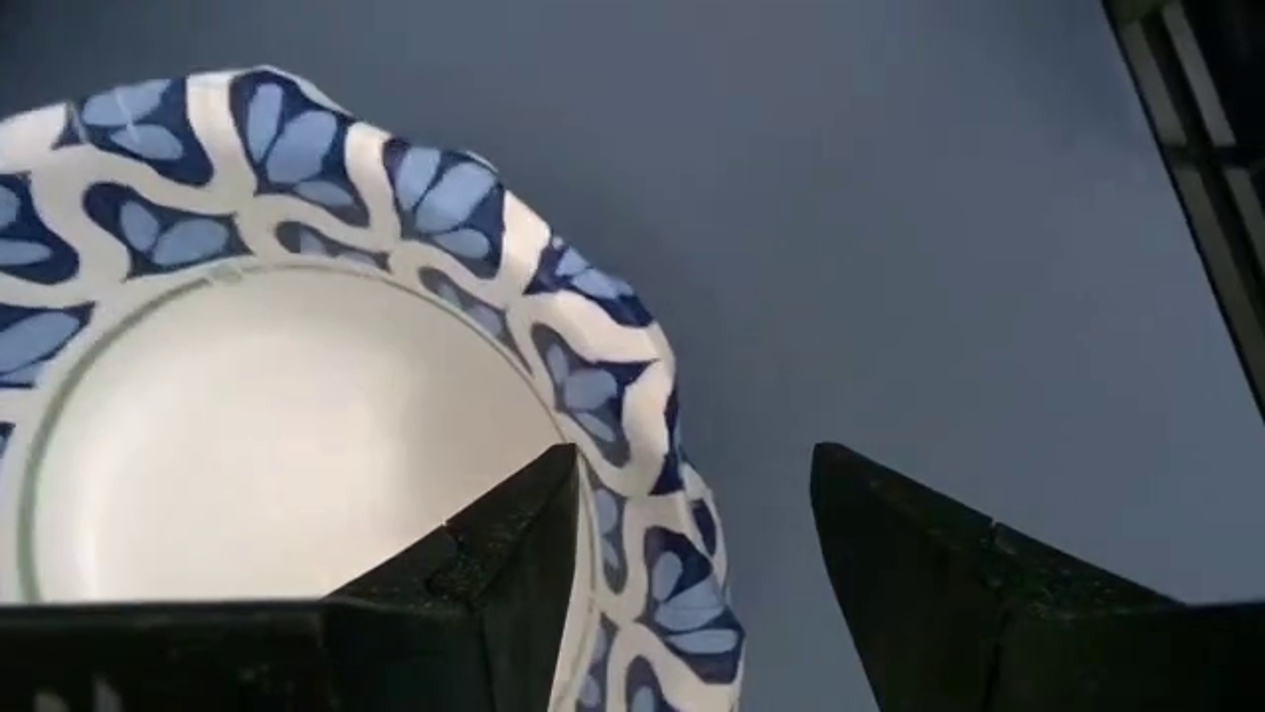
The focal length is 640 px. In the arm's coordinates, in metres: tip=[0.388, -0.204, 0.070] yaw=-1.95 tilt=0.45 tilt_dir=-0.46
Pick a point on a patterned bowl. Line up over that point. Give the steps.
Patterned bowl: pixel (301, 313)
Going straight down, the gripper lands at: (697, 473)
Error right in the picture ≈ -0.088 m
Error up in the picture ≈ 0.035 m
Picture right, in the arm's axes = (cos(yaw), sin(yaw)) = (cos(-1.95), sin(-1.95)) = (-0.370, -0.929)
Picture up, in the arm's axes = (-sin(yaw), cos(yaw)) = (0.929, -0.370)
Move = error right × picture right + error up × picture up = -0.088 × (-0.370, -0.929) + 0.035 × (0.929, -0.370) = (0.065, 0.069) m
New position = tip + move = (0.388, -0.204) + (0.065, 0.069) = (0.453, -0.135) m
Distance to move = √(0.065² + 0.069²) = 0.095 m
Lined up before moving (within 0.02 m)? 0.095 ≥ 0.02, so no
